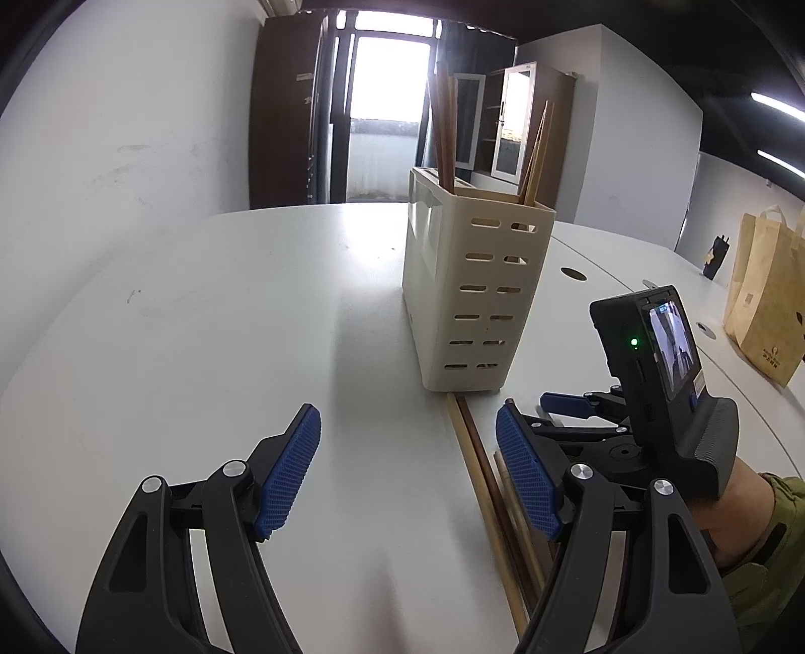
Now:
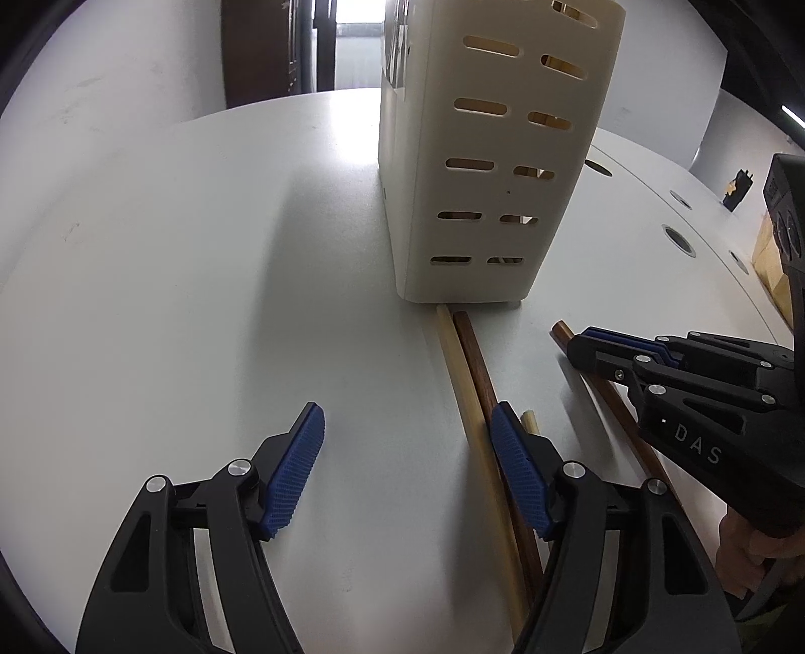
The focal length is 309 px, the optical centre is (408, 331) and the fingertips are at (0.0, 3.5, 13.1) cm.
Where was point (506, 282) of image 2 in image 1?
[489, 378]
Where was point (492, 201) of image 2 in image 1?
[479, 334]
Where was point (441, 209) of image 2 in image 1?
[451, 339]
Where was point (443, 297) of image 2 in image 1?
[451, 388]
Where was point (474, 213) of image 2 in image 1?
[469, 340]
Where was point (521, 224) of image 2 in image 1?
[496, 344]
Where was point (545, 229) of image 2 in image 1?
[510, 346]
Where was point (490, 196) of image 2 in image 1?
[477, 331]
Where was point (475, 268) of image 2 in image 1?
[470, 371]
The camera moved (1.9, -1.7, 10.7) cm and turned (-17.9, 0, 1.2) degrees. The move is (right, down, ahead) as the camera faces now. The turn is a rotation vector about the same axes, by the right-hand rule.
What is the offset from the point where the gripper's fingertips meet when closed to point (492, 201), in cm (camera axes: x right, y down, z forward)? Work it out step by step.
In image 1: (479, 334)
Lens distortion: too large to triangulate
Estimated depth ≈ 11.4 cm
Right of the camera ≈ 3.4 cm
Down from the camera ≈ -5.3 cm
From the fingertips = (right, down, depth) - fingertips = (3.4, -5.3, 11.4) - (0.0, 3.5, 13.1) = (3.4, -8.8, -1.7) cm
Would closing now pinch that exact spot? no
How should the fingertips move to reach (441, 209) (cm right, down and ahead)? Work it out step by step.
In image 1: (451, 339)
Lens distortion: too large to triangulate
Estimated depth ≈ 11.5 cm
Right of the camera ≈ 1.3 cm
Down from the camera ≈ -4.8 cm
From the fingertips = (right, down, depth) - fingertips = (1.3, -4.8, 11.5) - (0.0, 3.5, 13.1) = (1.3, -8.3, -1.6) cm
Would closing now pinch that exact spot? no
